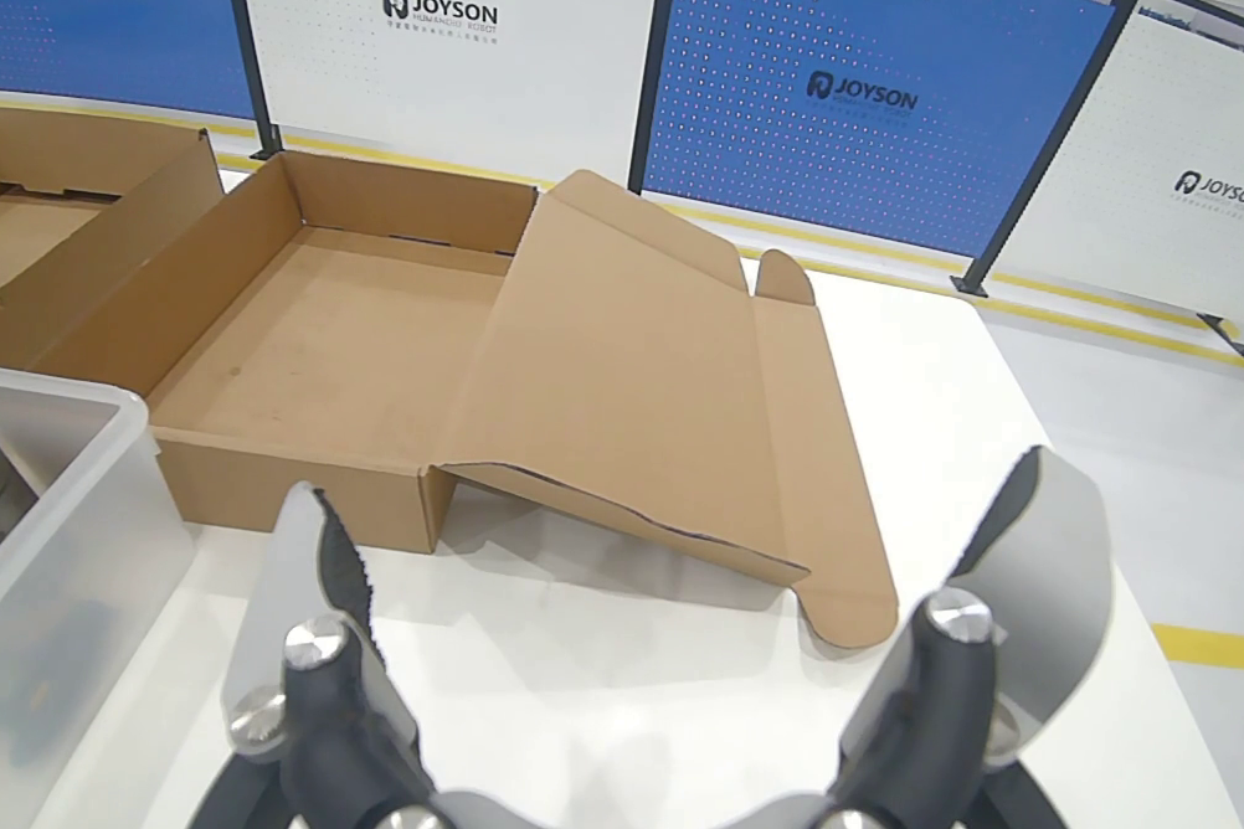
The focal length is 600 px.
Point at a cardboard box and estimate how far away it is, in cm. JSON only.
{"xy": [349, 329], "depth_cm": 42.7}
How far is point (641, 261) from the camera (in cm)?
48.0
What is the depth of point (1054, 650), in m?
0.080
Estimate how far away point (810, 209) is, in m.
2.339
